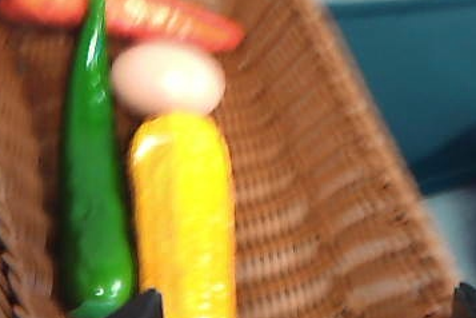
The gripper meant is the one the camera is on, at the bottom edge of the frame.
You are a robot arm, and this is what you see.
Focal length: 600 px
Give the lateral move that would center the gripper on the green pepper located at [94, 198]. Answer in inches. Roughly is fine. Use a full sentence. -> Lining my fingers up with the green pepper located at [94, 198] takes a sideways move of 4 in left.
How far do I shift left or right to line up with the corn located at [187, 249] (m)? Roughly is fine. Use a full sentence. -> Lining my fingers up with the corn located at [187, 249] takes a sideways move of 0.06 m left.
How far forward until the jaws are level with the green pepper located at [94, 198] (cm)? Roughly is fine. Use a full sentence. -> Only counting the approach direction, the green pepper located at [94, 198] is forward of the fingertip plane by 16 cm.
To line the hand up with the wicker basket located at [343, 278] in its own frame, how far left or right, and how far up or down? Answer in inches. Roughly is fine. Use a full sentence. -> To center the wicker basket located at [343, 278] on the tool axis, the gripper moves 1 in right and 4 in down.
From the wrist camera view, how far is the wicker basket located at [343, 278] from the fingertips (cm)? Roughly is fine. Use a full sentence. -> The wicker basket located at [343, 278] lies roughly 21 cm from the fingertips.
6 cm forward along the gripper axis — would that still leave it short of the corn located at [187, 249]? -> yes
